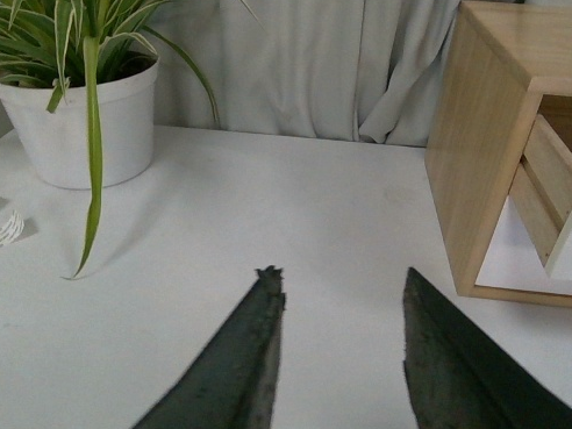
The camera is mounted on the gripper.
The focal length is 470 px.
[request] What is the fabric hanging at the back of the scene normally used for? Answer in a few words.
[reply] Covering a window or blocking light
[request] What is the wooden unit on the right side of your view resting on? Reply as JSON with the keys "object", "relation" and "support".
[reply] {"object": "wooden unit", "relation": "on", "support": "white table"}
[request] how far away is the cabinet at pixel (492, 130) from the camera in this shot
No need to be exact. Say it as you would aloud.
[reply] thirty-six centimetres
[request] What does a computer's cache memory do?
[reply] It keeps frequently used data close at hand so the processor can get to it faster.
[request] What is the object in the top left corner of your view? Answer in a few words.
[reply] A potted green plant
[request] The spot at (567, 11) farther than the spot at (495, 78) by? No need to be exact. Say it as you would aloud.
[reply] twelve centimetres
